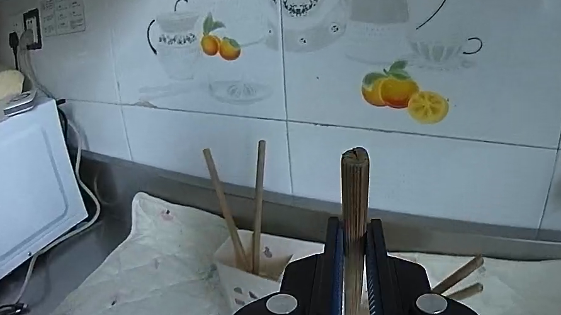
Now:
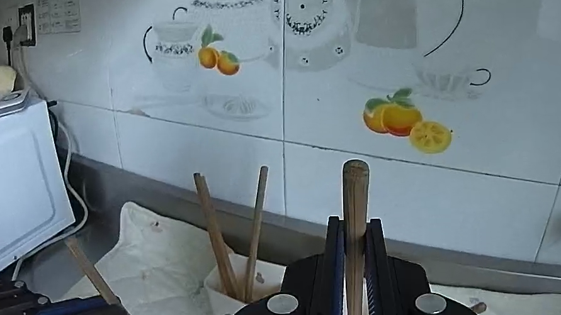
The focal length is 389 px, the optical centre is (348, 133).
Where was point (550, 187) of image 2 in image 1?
[549, 151]
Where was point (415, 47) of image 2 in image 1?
[407, 21]
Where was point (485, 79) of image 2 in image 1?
[477, 48]
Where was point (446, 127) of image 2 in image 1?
[443, 96]
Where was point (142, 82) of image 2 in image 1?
[148, 73]
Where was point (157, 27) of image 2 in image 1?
[159, 20]
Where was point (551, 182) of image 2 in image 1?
[549, 146]
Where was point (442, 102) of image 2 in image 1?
[437, 72]
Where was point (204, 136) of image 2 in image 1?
[210, 121]
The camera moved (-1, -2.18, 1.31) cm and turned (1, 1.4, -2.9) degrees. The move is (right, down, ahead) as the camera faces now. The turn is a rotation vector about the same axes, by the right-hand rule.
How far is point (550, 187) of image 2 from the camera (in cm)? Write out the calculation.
In image 1: (549, 151)
Lens distortion: too large to triangulate
Depth by eye ≈ 39.1 cm
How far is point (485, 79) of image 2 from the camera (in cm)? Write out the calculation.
In image 1: (477, 48)
Lens distortion: too large to triangulate
Depth by eye ≈ 37.9 cm
